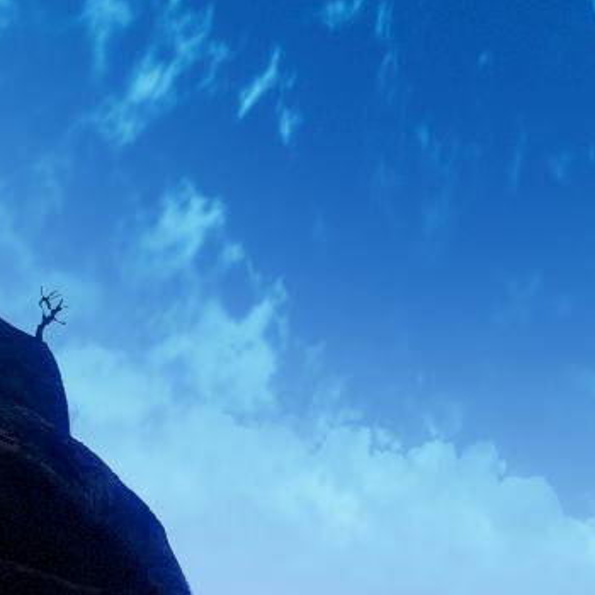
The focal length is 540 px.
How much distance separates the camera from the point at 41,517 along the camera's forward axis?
1399 cm

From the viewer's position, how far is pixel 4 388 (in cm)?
3208

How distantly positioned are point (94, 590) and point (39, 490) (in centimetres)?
338

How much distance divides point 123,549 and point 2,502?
320 centimetres

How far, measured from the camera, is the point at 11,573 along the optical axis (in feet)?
34.4

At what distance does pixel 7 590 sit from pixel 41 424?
62.9ft

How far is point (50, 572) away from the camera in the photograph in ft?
41.5

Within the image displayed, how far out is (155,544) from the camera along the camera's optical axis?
105ft

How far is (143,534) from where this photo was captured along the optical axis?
31.7 m

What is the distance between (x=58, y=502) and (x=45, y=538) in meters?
1.47

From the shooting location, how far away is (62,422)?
3593cm

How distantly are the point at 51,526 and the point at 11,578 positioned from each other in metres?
3.79

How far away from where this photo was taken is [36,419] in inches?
1114

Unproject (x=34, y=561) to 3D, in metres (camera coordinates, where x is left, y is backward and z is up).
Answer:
(5.98, -12.64, -6.23)

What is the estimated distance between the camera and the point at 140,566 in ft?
47.2

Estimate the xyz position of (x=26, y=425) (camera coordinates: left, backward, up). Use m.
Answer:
(11.32, -24.24, -5.77)

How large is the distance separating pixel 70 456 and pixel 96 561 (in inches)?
491

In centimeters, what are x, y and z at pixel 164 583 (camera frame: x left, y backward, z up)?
(769, -3088, -1700)
